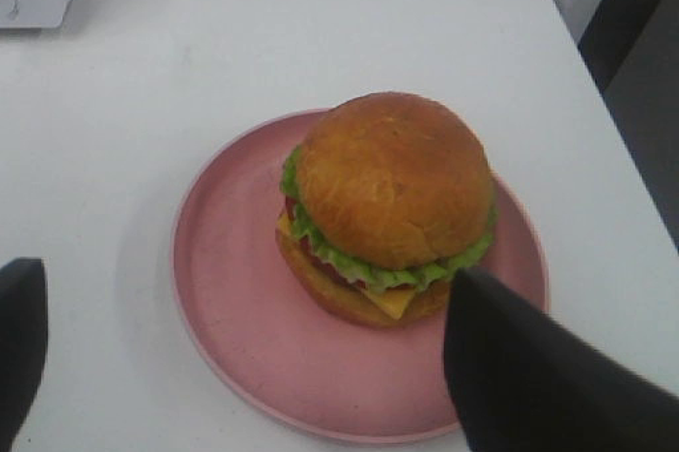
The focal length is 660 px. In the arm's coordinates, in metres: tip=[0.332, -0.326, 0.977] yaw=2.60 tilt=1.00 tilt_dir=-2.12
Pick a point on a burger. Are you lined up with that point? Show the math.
Burger: at (389, 208)
Spot straight below the gripper: below the picture
Gap right in the picture ≈ 0.069 m
Gap up in the picture ≈ 0.109 m
Picture right, in the arm's axes = (cos(yaw), sin(yaw)) = (cos(2.60), sin(2.60)) = (-0.857, 0.516)
Picture up, in the arm's axes = (-sin(yaw), cos(yaw)) = (-0.516, -0.857)
Move = gap right × picture right + gap up × picture up = 0.069 × (-0.857, 0.516) + 0.109 × (-0.516, -0.857) = (-0.115, -0.058) m
New position = tip + move = (0.332, -0.326) + (-0.115, -0.058) = (0.217, -0.384) m
Distance to move = √((-0.115)² + (-0.058)²) = 0.129 m
Lined up (within 0.02 m)? 0.129 ≥ 0.02, so no
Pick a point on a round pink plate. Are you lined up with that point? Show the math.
Round pink plate: at (239, 333)
Spot straight below the gripper: below the picture
Gap right in the picture ≈ 0.000 m
Gap up in the picture ≈ 0.079 m
Picture right, in the arm's axes = (cos(yaw), sin(yaw)) = (cos(2.60), sin(2.60)) = (-0.857, 0.516)
Picture up, in the arm's axes = (-sin(yaw), cos(yaw)) = (-0.516, -0.857)
Move = gap right × picture right + gap up × picture up = 0.000 × (-0.857, 0.516) + 0.079 × (-0.516, -0.857) = (-0.041, -0.068) m
New position = tip + move = (0.332, -0.326) + (-0.041, -0.068) = (0.291, -0.394) m
Distance to move = √((-0.041)² + (-0.068)²) = 0.079 m
Lined up (within 0.02 m)? 0.079 ≥ 0.02, so no
